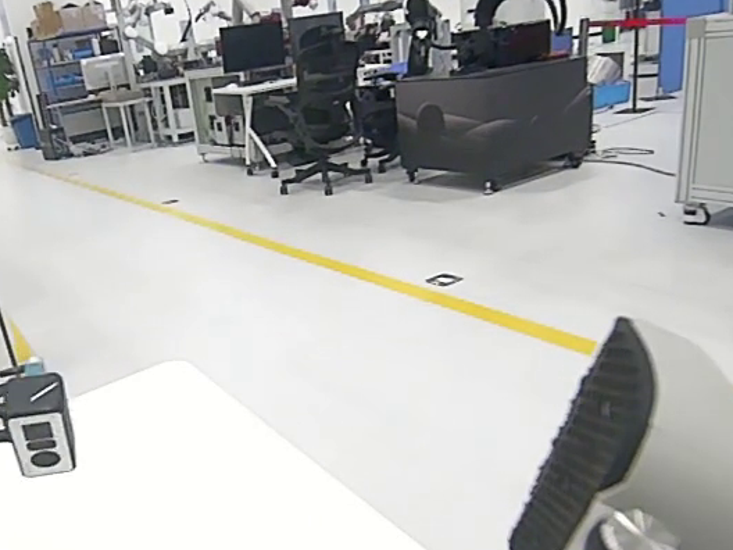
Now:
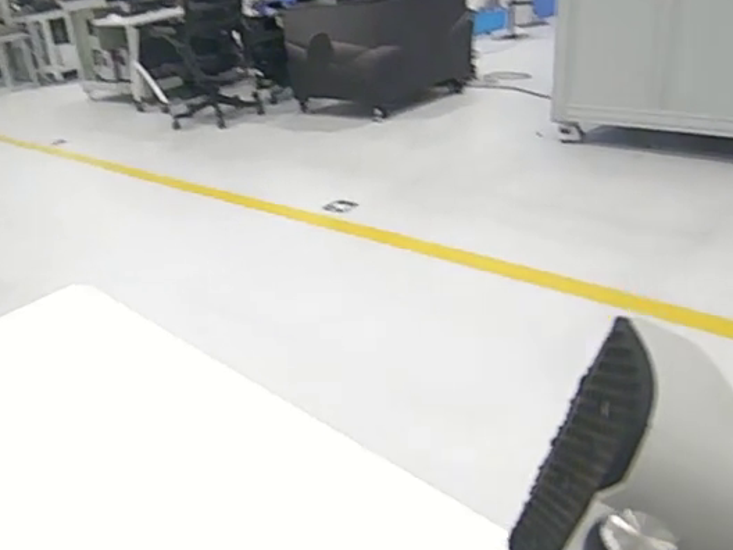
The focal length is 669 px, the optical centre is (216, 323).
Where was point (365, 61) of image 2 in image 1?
[477, 135]
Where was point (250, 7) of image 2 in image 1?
[364, 78]
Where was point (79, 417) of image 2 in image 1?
[162, 488]
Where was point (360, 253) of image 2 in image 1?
[463, 329]
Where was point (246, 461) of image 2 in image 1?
out of view
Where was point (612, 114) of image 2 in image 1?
out of view
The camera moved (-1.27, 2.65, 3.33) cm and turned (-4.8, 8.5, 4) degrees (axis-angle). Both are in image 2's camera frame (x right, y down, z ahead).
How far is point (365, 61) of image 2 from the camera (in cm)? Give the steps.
Match in image 1: (477, 135)
Lens distortion: small
With the camera's turn undone = (477, 135) rotated by (4.8, -8.5, -4) degrees = (359, 68)
Parallax in y = 68 - 61 = 7 px, too small to triangulate
Estimated depth: about 403.8 cm
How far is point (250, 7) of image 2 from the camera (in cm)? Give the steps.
Match in image 1: (364, 78)
Lens distortion: small
With the camera's turn undone = (364, 78) rotated by (4.8, -8.5, -4) degrees = (246, 11)
Parallax in x = 246 - 250 = -4 px, too small to triangulate
Estimated depth: about 531.7 cm
